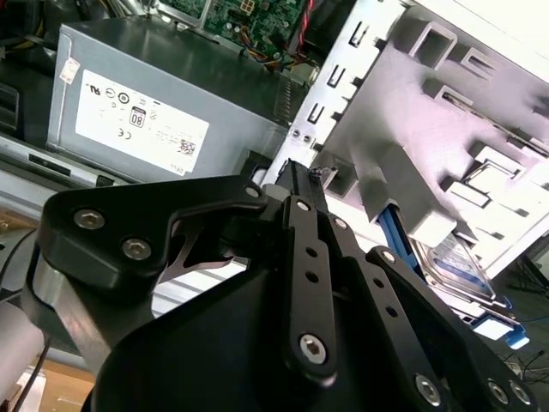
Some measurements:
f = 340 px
In the real world, the longest dimension of the white label at (118,118) is about 7.7 centimetres.
Judging by eye, the white label at (118,118) is 20.8 centimetres from the camera.
